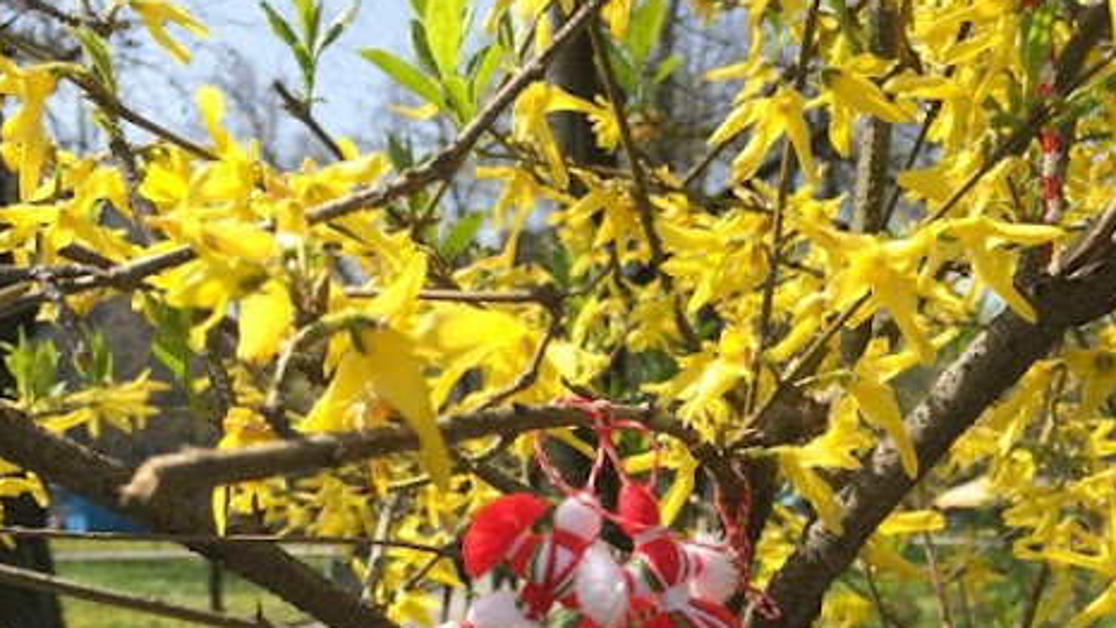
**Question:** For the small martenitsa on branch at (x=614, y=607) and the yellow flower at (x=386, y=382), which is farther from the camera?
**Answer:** The small martenitsa on branch

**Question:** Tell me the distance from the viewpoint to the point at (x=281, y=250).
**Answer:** 30.0 cm

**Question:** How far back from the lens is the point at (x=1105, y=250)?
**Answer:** 40.9 cm

